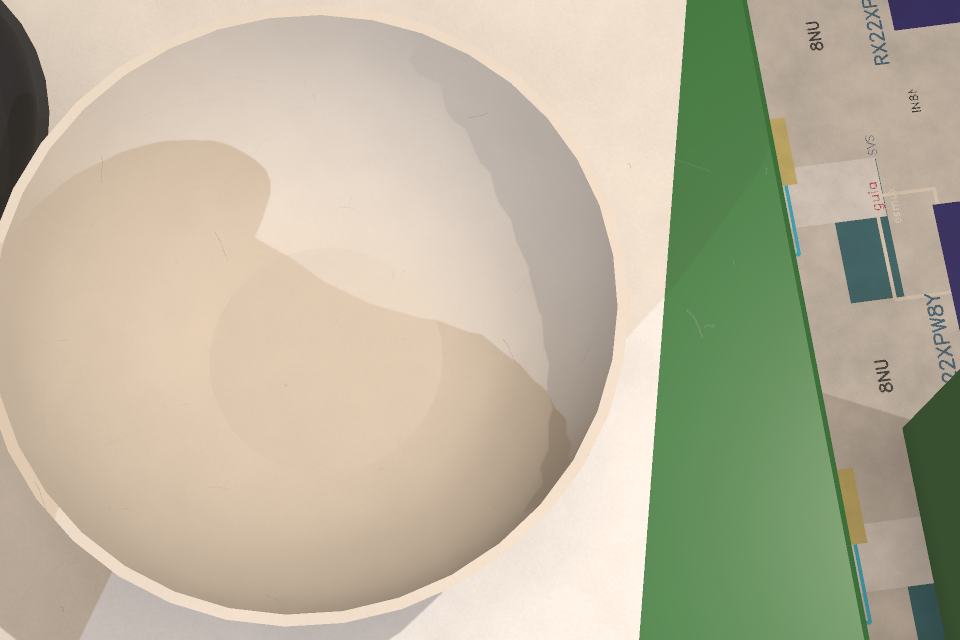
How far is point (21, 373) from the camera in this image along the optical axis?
0.477 metres

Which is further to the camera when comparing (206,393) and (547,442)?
(206,393)

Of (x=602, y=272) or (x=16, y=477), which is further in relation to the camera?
(x=16, y=477)

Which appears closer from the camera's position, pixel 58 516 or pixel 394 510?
pixel 58 516

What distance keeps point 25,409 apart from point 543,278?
150mm

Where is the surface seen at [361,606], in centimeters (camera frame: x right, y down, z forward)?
(-3.0, 7.3, 44.4)

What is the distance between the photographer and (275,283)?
1.743 ft

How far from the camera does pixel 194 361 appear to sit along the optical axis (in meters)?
0.524

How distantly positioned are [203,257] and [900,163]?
1014mm

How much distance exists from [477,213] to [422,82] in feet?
0.141

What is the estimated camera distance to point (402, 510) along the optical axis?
503mm

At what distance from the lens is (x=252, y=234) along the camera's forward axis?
533 millimetres

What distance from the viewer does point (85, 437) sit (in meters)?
0.491

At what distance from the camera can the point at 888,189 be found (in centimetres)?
143.5

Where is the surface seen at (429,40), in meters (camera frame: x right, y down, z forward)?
(-0.014, -0.078, 0.490)

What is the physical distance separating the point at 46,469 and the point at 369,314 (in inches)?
4.40

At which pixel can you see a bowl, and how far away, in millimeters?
(307, 315), 528 millimeters

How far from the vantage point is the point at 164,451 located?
20.00 inches
